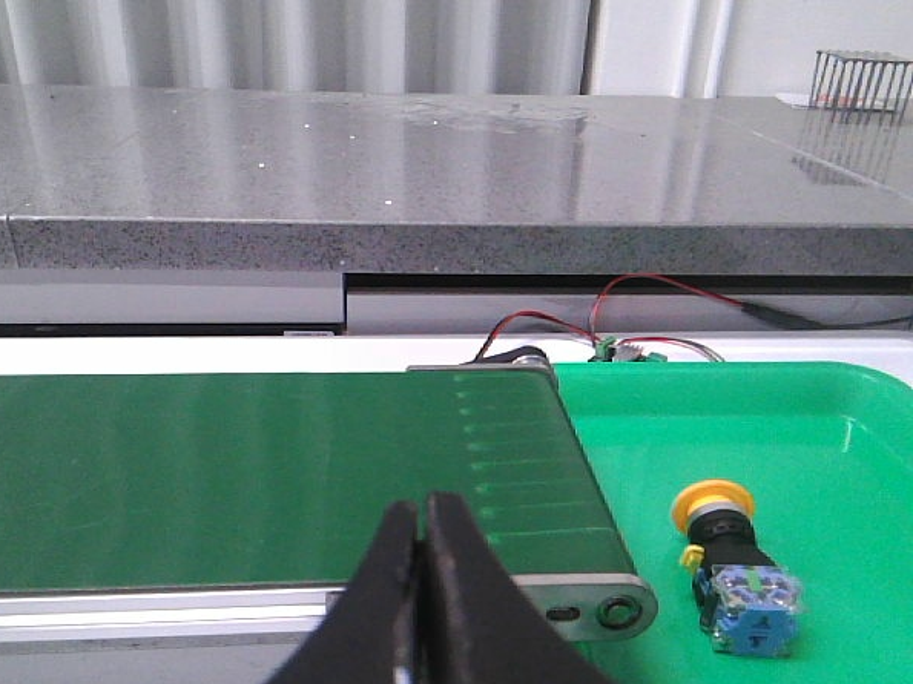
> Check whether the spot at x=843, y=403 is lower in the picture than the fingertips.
no
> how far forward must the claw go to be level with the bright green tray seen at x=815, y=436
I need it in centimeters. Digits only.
29.1
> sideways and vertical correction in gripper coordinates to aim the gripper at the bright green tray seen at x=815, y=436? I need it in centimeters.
22.8 right and 12.8 down
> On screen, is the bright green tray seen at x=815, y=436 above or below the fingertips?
above
